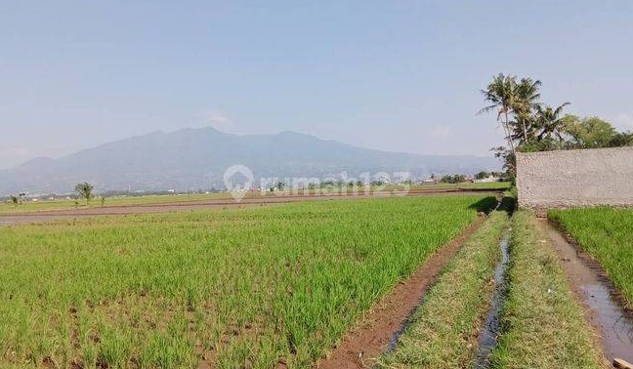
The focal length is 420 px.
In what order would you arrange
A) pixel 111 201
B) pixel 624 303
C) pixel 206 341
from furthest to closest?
pixel 111 201 > pixel 624 303 > pixel 206 341

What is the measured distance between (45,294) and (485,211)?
15.9 metres

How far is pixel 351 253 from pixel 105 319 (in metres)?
4.55

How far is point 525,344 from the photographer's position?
11.0 ft

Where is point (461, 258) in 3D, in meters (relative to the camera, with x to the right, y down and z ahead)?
(2.34, 1.19, 6.84)

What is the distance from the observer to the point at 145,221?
2005cm

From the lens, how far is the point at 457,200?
926 inches

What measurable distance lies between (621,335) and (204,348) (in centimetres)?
372

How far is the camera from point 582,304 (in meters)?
4.68

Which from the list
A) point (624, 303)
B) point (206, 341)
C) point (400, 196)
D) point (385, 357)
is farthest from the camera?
point (400, 196)

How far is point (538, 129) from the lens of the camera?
35.4 metres

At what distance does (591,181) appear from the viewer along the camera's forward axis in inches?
554

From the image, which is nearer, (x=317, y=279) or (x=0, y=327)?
(x=0, y=327)

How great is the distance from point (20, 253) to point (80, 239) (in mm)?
1934

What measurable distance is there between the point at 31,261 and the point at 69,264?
1337 millimetres

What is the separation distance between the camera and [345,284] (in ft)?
17.4

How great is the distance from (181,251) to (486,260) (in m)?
5.94

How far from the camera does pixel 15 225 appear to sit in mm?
20146

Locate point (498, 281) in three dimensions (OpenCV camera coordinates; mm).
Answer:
(2498, 1334, 5819)

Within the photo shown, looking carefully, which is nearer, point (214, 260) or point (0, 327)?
point (0, 327)

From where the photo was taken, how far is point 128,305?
519 cm

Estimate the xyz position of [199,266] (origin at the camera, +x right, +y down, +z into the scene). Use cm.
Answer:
(-196, 138, 715)

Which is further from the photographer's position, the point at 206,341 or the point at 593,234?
the point at 593,234
